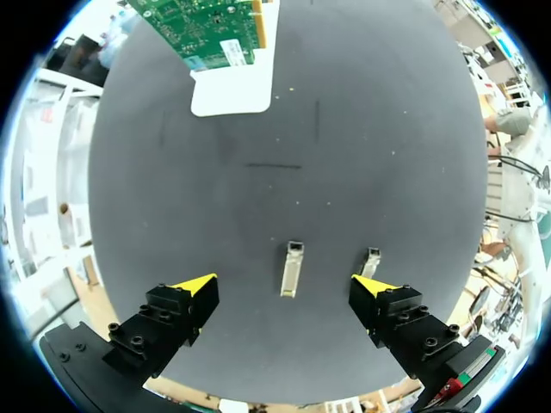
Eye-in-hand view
Q1. How far does pixel (146, 284) lie from the point of view of this shot (cm)? Round it. Answer in a sentence.
A1. Along the camera's viewing axis, pixel (146, 284) is 18 cm out.

Q2. Could you tell me how far apart pixel (228, 332) and pixel (376, 219) really are (cm)? Round it. Answer in a sentence.
A2. Measured point to point, pixel (228, 332) and pixel (376, 219) are 23 cm apart.

Q3. distance camera pixel (244, 288)
In cm, please. Round it. Answer in a sentence.
A3. The camera's distance to pixel (244, 288) comes out to 18 cm.

Q4. Find the distance between pixel (321, 113) and the camera. In cm, please. Round it. Answer in a sentence.
A4. From where the picture was taken, pixel (321, 113) is about 16 cm away.

